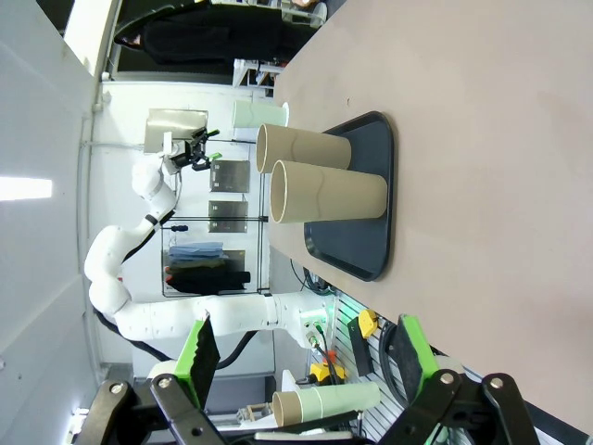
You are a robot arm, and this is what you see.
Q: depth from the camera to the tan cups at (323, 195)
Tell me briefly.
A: 43.6 centimeters from the camera.
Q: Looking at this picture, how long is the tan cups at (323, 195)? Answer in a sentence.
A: It's about 17.1 centimeters long.
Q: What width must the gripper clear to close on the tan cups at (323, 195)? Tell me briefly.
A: 7.2 centimeters
